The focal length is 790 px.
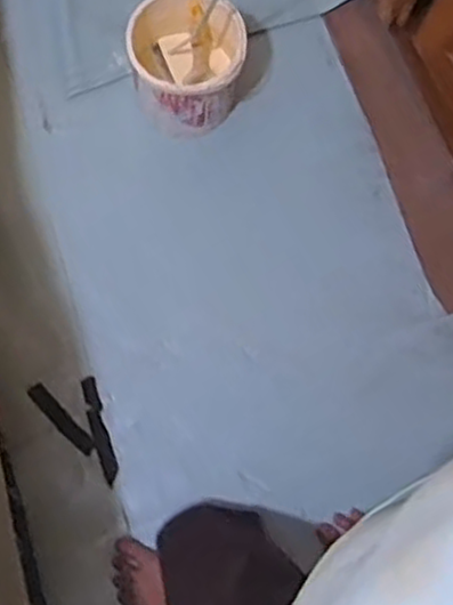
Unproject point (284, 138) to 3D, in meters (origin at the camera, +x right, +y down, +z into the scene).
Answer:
(0.105, -0.295, 1.404)

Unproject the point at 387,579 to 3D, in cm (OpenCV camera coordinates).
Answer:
(6.2, 10.7, 31.9)

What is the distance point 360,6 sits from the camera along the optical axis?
145.3 cm

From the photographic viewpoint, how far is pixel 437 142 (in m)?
1.407

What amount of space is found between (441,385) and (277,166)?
0.461 metres

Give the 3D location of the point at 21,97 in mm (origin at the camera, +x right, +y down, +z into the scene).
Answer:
(-371, -370, 1378)

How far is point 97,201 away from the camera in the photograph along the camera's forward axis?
1.350 m

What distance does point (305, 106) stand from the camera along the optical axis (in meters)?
1.414

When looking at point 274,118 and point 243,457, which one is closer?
point 243,457

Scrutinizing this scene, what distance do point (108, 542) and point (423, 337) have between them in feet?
1.970

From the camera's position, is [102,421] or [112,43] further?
[112,43]

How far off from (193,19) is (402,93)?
415mm

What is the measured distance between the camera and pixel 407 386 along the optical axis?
4.272 ft

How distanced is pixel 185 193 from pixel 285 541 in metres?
0.593

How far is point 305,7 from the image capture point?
58.36 inches

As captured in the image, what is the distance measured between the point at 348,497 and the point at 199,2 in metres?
0.832

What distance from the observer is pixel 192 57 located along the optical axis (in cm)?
132.9

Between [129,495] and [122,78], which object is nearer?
[129,495]

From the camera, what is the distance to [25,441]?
1257 millimetres

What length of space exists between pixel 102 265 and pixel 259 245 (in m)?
0.274

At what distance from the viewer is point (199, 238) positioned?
4.466 ft
